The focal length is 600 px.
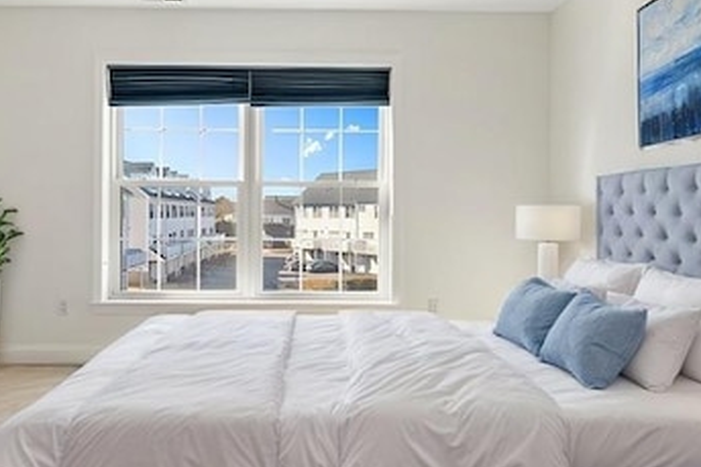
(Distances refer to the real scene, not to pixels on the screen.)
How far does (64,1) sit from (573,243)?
3784 millimetres

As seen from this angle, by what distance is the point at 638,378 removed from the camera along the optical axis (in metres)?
2.15

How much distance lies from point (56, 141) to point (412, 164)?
8.36ft

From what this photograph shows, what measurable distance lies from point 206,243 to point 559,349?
285 centimetres

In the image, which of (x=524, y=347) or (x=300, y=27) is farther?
(x=300, y=27)

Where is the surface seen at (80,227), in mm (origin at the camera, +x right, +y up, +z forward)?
(-1925, 48, 4152)

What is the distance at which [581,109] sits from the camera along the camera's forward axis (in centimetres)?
386

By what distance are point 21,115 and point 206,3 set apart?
5.06ft

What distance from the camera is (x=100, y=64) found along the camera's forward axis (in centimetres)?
412

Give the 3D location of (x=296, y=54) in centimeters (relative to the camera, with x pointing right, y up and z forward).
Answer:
(-39, 128, 420)

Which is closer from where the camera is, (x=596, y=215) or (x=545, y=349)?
(x=545, y=349)

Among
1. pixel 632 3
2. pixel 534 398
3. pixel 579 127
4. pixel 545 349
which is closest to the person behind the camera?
pixel 534 398

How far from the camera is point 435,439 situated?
69.6 inches

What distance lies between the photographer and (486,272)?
4384 mm

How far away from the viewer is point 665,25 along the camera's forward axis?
2.91 meters

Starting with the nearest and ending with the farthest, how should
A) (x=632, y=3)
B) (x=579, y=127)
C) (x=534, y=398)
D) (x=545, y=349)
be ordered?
(x=534, y=398)
(x=545, y=349)
(x=632, y=3)
(x=579, y=127)

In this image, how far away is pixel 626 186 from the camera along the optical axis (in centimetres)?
323

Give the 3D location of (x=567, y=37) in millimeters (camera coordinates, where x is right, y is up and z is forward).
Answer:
(1436, 1312, 4072)

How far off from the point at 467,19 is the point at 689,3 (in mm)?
1800

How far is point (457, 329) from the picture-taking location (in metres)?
2.91

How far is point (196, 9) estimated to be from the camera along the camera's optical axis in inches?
162

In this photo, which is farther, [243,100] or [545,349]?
[243,100]

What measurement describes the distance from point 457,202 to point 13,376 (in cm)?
324
